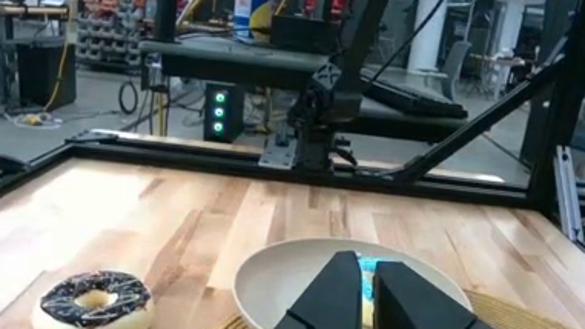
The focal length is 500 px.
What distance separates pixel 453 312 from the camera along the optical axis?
0.07 metres

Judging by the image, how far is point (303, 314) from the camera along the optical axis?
0.243ft

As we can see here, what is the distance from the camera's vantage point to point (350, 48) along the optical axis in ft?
2.18

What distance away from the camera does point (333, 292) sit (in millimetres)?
82
